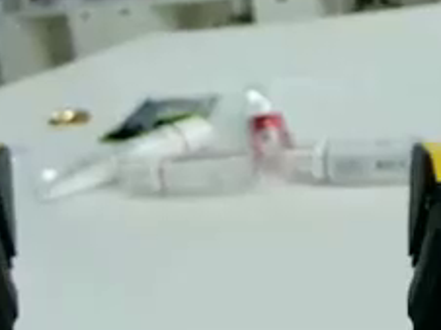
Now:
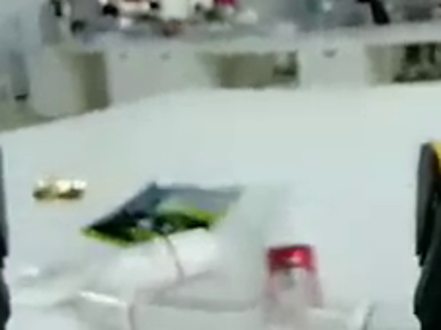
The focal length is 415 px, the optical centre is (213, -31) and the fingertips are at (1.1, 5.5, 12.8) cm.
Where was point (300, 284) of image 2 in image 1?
[274, 137]
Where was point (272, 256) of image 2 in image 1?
[252, 124]
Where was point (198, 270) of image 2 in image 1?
[198, 145]
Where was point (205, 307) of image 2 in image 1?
[214, 157]
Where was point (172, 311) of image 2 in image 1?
[191, 165]
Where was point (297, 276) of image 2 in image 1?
[272, 132]
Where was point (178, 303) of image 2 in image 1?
[194, 160]
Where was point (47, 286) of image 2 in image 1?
[86, 171]
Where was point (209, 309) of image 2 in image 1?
[217, 158]
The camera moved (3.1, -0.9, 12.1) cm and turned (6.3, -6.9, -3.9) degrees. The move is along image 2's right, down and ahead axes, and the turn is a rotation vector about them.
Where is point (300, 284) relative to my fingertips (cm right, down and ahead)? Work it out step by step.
In image 1: (274, 137)
Lens distortion: too large to triangulate
Estimated depth ≈ 21.2 cm
Right of the camera ≈ 5.7 cm
Down from the camera ≈ 20.9 cm
From the fingertips = (right, down, depth) − fingertips = (5.7, 20.9, 21.2) − (1.1, 5.5, 12.8) = (4.6, 15.4, 8.4) cm
Between the fingers? no
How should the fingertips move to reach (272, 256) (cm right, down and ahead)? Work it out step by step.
In image 1: (252, 124)
Lens distortion: too large to triangulate
Estimated depth ≈ 24.4 cm
Right of the camera ≈ 4.2 cm
Down from the camera ≈ 20.6 cm
From the fingertips = (right, down, depth) − fingertips = (4.2, 20.6, 24.4) − (1.1, 5.5, 12.8) = (3.1, 15.1, 11.6) cm
Between the fingers? no
